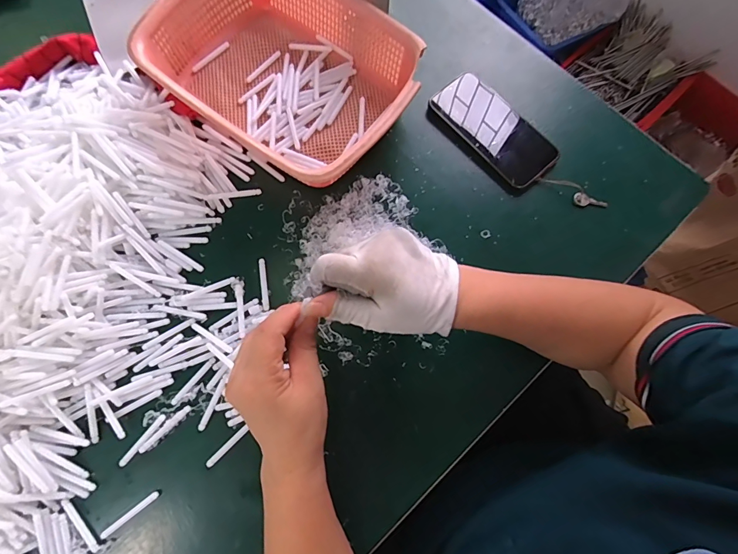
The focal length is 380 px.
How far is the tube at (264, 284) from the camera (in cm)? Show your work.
Endpoints: (261, 258), (266, 311)
True span ≈ 5.9 cm
Span in the image = √((266 - 261)² + (311 - 258)²) = 53 px
Depth = focal length · true span / span in the image = 380 · 5.9 / 53 = 42.3 cm
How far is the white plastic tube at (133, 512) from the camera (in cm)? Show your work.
Endpoints: (100, 538), (159, 491)
True span ≈ 7.3 cm
Span in the image = √((159 - 100)² + (538 - 491)²) = 75 px
Depth = focal length · true span / span in the image = 380 · 7.3 / 75 = 37.0 cm
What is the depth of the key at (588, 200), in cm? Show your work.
Endpoints: (574, 193), (606, 207)
True span ≈ 4.2 cm
Span in the image = √((606 - 574)² + (207 - 193)²) = 35 px
Depth = focal length · true span / span in the image = 380 · 4.2 / 35 = 45.6 cm
